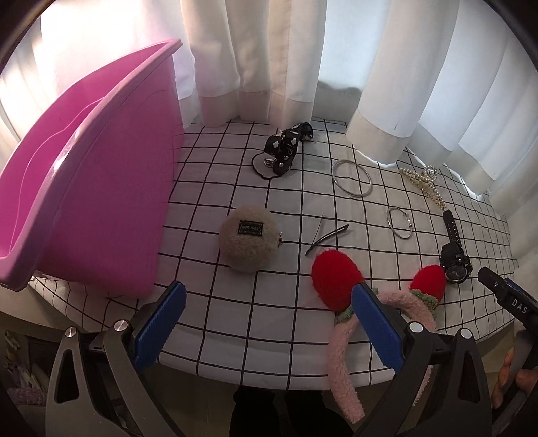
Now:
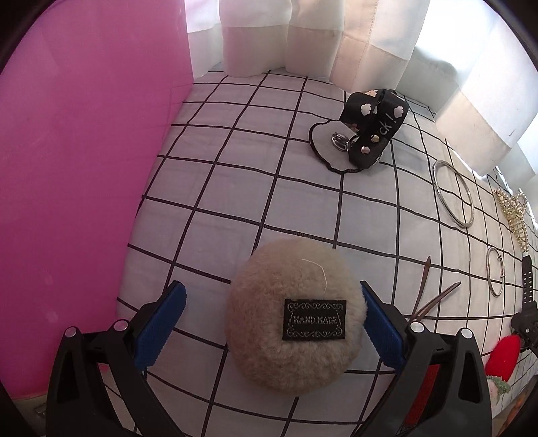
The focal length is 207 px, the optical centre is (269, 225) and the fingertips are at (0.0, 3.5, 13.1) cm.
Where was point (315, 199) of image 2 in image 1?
[255, 193]
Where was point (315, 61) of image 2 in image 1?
[258, 110]
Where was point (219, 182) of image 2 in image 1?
[207, 191]
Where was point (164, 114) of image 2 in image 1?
[171, 155]
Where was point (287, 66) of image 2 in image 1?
[241, 115]
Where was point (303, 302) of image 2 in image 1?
[246, 221]
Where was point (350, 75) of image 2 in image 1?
[278, 118]
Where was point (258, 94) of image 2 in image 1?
[224, 140]
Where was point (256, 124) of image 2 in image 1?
[223, 159]
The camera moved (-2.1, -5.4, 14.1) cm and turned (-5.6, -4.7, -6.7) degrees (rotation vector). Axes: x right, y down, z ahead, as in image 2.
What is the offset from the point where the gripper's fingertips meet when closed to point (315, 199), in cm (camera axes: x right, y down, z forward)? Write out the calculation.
Match in image 1: (255, 193)
Lens distortion: small
Without the rotation = (255, 193) rotated by (5.6, 4.7, 6.7) degrees = (277, 172)
Parallax in x = 277 - 315 = -38 px
Pixels from centre = 277 - 269 = 8 px
Depth = (focal length · move right - pixels from centre · move ahead) / parallax = (207 · (-2.1) - 8 · 14.1) / (-38) = (-434.7 - 112.8) / (-38) = -547.5 / (-38) = 14.4 cm
Right of the camera = (x - centre x) · depth / focal length = (315 - 269) · 14.4 / 207 = 3.2 cm
Down from the camera = (y - centre y) · depth / focal length = (199 - 225) · 14.4 / 207 = -1.8 cm
Offset = (right, down, depth) - fingertips = (3.2, -1.8, 14.4) - (0.0, 3.5, 13.1) = (3.2, -5.3, 1.3) cm
Between the fingers? no
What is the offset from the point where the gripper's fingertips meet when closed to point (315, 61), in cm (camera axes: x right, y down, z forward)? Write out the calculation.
Match in image 1: (258, 110)
Lens distortion: too large to triangulate
Depth by eye ≈ 17.8 cm
Right of the camera ≈ 5.3 cm
Down from the camera ≈ -18.8 cm
Offset = (right, down, depth) - fingertips = (5.3, -18.8, 17.8) - (0.0, 3.5, 13.1) = (5.3, -22.3, 4.7) cm
Between the fingers? no
